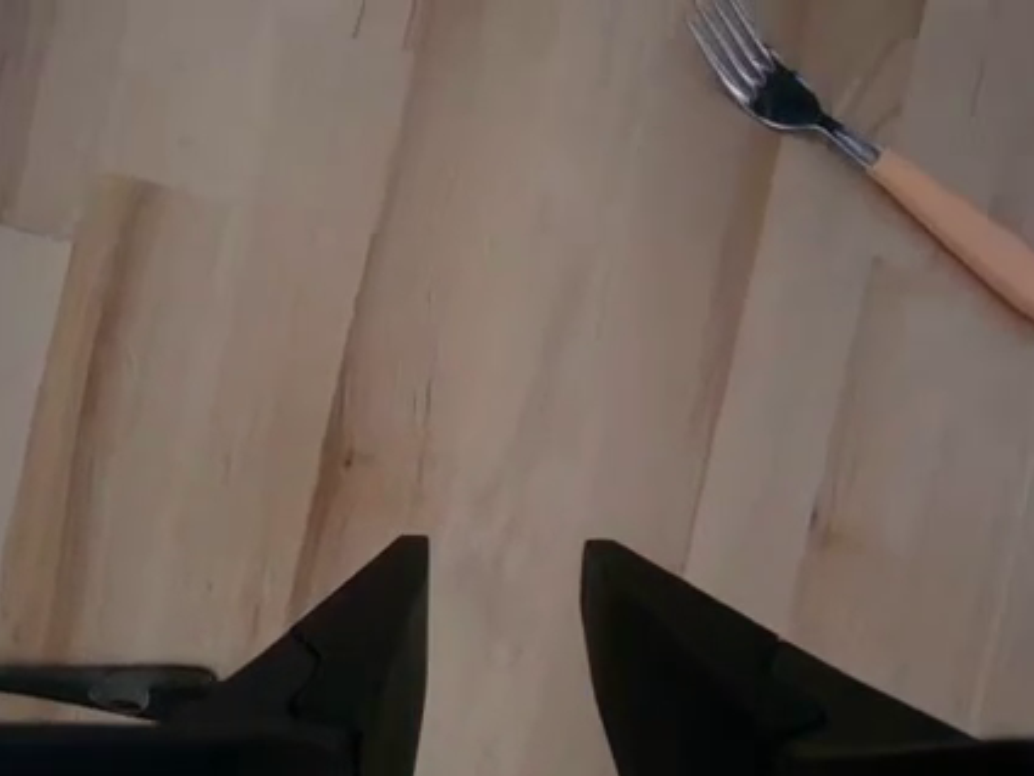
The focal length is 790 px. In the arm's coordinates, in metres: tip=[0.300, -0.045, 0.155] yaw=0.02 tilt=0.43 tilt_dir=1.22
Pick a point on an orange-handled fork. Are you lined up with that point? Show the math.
Orange-handled fork: at (1030, 280)
Where the gripper would land: (402, 527)
Error right in the image ≈ 0.242 m
Error up in the image ≈ 0.092 m
Image right, in the arm's axes = (cos(yaw), sin(yaw)) = (cos(0.02), sin(0.02)) = (1.000, 0.020)
Image up, in the arm's axes = (-sin(yaw), cos(yaw)) = (-0.020, 1.000)
Move = error right · image right + error up · image up = 0.242 · (1.000, 0.020) + 0.092 · (-0.020, 1.000) = (0.240, 0.097) m
New position = tip + move = (0.300, -0.045) + (0.240, 0.097) = (0.540, 0.052) m
Distance to move = √(0.240² + 0.097²) = 0.259 m
Lined up (within 0.02 m)? 0.259 ≥ 0.02, so no
